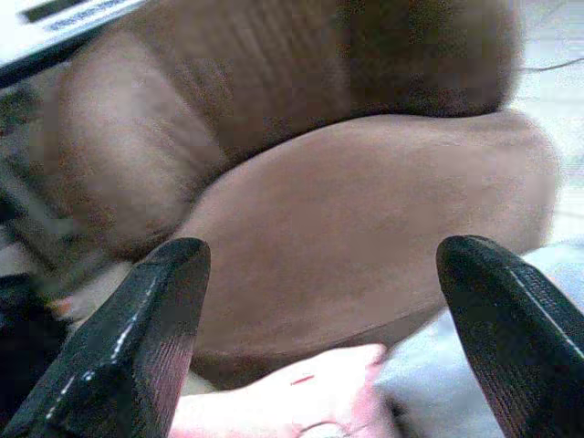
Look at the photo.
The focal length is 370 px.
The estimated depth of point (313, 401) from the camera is 15.9 in.
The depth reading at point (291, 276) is 19.6 in.
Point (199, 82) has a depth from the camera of 30.1 in.
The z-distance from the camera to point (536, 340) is 2.5 in.
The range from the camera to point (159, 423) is 2.8 in.
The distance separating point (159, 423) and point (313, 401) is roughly 14.7 in.
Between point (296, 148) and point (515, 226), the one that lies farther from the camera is point (296, 148).
